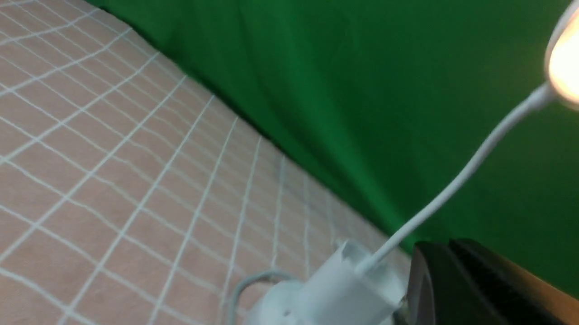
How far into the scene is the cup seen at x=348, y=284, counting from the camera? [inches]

Estimated at 13.3 inches.

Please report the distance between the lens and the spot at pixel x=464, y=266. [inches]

It's 4.0 inches away.

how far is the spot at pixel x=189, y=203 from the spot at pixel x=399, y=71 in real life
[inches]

Approximately 14.9 inches.

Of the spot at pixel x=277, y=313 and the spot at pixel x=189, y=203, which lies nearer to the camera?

The spot at pixel x=277, y=313 is nearer.

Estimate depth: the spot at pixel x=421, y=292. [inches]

Around 4.2 inches.

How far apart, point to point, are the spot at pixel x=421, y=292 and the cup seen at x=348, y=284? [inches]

Approximately 9.5 inches.

